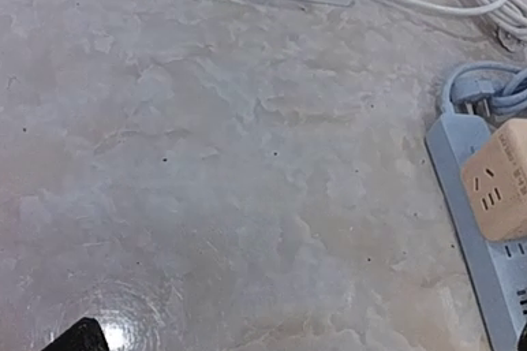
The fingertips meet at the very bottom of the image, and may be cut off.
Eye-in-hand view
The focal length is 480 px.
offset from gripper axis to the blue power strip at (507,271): 123mm to the right, 123mm down
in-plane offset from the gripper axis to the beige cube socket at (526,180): 120mm to the right, 58mm down
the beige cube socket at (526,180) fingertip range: 193mm
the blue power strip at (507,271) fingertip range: 220mm
